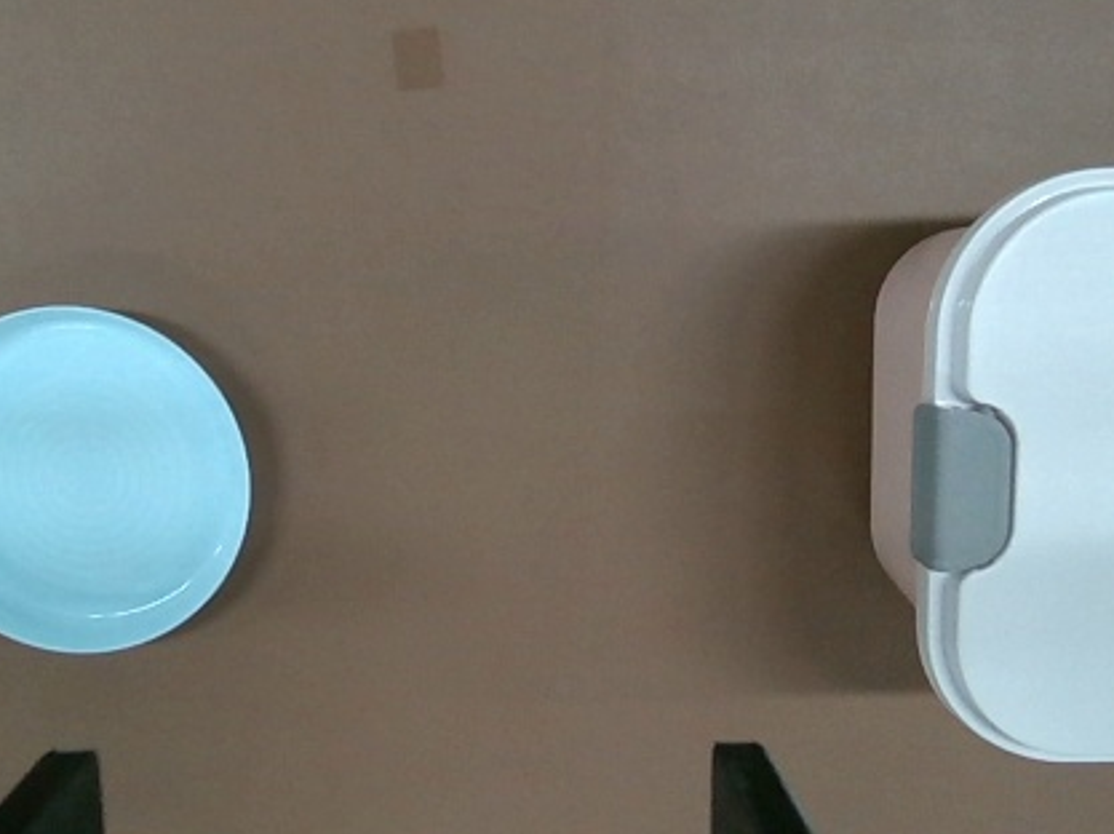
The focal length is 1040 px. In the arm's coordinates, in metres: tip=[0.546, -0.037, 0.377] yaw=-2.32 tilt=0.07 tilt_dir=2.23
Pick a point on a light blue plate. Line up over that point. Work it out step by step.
Light blue plate: at (70, 461)
Where the gripper would land: (467, 384)
Gap right in the picture ≈ -0.213 m
Gap up in the picture ≈ -0.037 m
Picture right, in the arm's axes = (cos(yaw), sin(yaw)) = (cos(-2.32), sin(-2.32)) = (-0.681, -0.732)
Picture up, in the arm's axes = (-sin(yaw), cos(yaw)) = (0.732, -0.681)
Move = gap right × picture right + gap up × picture up = -0.213 × (-0.681, -0.732) + (-0.037) × (0.732, -0.681) = (0.118, 0.181) m
Goal = tip + move = (0.546, -0.037) + (0.118, 0.181) = (0.664, 0.144) m
Length of the move = √(0.118² + 0.181²) = 0.216 m
Lined up before the move (within 0.02 m)? 0.216 ≥ 0.02, so no
